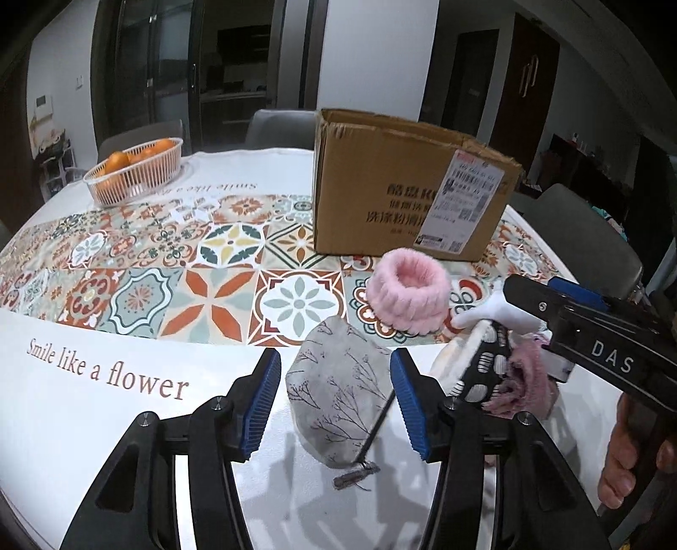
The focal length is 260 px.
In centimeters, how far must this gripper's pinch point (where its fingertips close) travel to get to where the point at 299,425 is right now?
5.3

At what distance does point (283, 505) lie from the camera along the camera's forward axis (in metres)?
0.121

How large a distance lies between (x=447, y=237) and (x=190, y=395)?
31.1cm

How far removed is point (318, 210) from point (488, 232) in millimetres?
215

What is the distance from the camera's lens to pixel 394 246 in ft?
0.965

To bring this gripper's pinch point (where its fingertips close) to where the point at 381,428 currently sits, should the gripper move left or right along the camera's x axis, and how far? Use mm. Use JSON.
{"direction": "right", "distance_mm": 34}

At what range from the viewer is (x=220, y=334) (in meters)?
0.210

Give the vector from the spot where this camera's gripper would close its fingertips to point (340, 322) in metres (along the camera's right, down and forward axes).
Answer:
(0.004, -0.009, 0.063)

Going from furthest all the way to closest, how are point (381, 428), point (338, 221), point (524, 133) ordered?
point (524, 133)
point (338, 221)
point (381, 428)

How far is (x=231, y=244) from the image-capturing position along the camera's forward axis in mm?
300

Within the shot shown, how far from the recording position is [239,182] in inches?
17.22

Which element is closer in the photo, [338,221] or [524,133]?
[338,221]

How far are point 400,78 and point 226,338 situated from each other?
1.499 metres

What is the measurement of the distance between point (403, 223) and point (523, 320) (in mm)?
162

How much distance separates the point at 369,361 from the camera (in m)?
0.187

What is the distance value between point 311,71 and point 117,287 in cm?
138.2

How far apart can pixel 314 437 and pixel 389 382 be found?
0.240ft

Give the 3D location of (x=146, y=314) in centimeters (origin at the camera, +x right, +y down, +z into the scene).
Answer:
(-19.1, 2.7, 21.1)

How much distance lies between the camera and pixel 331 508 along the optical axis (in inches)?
4.84

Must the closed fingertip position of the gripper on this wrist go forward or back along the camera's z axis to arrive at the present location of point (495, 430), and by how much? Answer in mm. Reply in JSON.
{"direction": "back", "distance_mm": 66}

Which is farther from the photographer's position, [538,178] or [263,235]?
[538,178]

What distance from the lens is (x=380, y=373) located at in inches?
7.32

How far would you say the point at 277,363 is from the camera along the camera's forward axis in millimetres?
115

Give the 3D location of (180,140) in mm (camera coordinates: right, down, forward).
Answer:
(-361, -345, 457)

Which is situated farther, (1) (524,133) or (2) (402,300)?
(1) (524,133)

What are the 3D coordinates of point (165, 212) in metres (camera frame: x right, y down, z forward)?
(-0.280, -0.124, 0.349)

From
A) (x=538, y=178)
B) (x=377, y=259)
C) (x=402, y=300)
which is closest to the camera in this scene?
(x=402, y=300)
